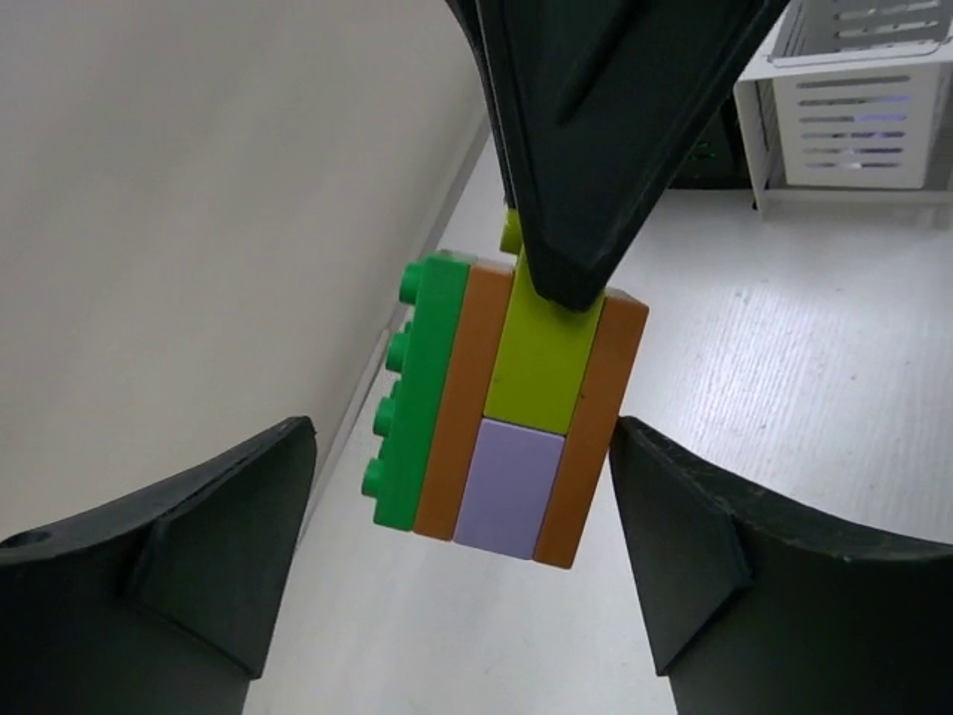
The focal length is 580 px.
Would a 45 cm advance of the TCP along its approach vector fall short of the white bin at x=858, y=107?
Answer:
No
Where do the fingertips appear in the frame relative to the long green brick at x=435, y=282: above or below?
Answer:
Below
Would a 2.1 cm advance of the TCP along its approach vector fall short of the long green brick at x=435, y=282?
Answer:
No
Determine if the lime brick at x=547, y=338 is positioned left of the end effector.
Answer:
No
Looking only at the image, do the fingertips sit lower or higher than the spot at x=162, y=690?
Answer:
Higher
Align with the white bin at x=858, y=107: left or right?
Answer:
right
